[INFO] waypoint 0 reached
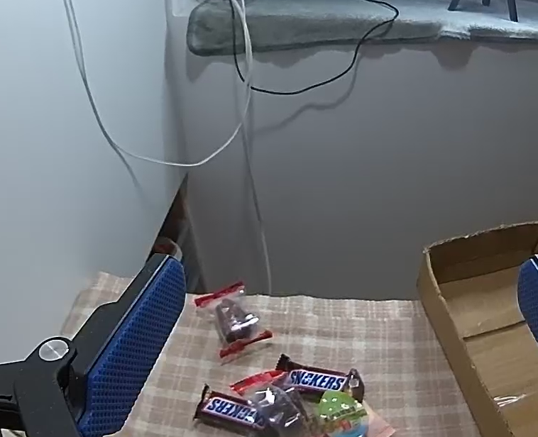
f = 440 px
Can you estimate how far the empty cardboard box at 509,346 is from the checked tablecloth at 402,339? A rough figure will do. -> ~11 centimetres.
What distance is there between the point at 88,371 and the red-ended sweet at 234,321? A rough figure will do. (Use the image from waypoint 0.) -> ~34 centimetres.
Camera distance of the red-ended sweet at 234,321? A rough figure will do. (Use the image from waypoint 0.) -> ~42 centimetres.
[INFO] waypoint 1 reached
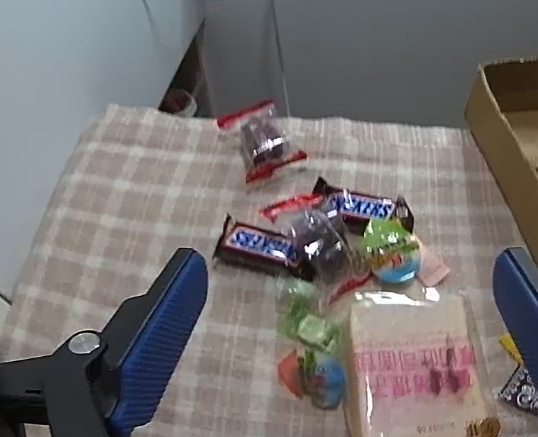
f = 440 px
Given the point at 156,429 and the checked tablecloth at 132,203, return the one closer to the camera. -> The point at 156,429.
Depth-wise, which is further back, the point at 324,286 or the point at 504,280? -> The point at 324,286.
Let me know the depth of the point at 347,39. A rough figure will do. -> ~75 centimetres.
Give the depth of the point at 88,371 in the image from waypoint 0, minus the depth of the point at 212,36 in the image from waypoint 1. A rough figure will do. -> -71 centimetres.
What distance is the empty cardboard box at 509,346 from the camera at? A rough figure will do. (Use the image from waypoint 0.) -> ~39 centimetres.
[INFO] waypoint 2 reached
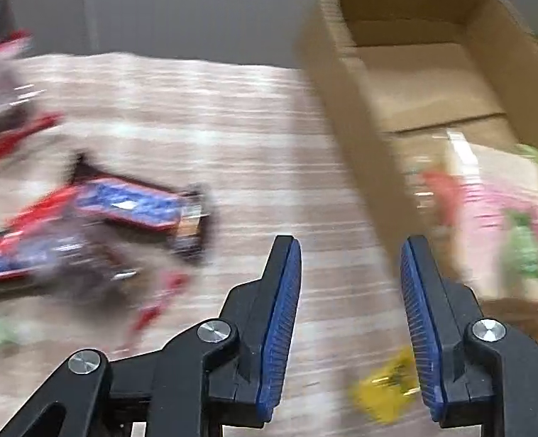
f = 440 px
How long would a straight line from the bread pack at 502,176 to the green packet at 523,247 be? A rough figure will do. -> ~5 centimetres.
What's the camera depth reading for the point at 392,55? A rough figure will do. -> ~31 centimetres.
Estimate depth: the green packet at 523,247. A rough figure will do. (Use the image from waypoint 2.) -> ~21 centimetres.
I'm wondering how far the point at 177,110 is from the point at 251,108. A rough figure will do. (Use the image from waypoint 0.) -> ~14 centimetres.
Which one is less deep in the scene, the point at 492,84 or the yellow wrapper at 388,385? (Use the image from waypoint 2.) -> The yellow wrapper at 388,385.
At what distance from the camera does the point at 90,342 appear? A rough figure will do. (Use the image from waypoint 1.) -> ~8 centimetres.
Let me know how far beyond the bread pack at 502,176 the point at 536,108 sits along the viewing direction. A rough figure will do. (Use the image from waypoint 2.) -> ~5 centimetres.
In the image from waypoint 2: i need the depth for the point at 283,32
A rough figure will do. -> ~76 centimetres.
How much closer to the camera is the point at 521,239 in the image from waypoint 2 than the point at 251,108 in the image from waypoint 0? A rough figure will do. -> 56 centimetres.
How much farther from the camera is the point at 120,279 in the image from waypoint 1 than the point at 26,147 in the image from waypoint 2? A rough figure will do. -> 10 centimetres.
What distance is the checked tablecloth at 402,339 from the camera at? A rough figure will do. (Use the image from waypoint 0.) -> ~42 centimetres.
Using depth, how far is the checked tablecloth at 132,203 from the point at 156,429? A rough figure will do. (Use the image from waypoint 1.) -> ~19 centimetres.
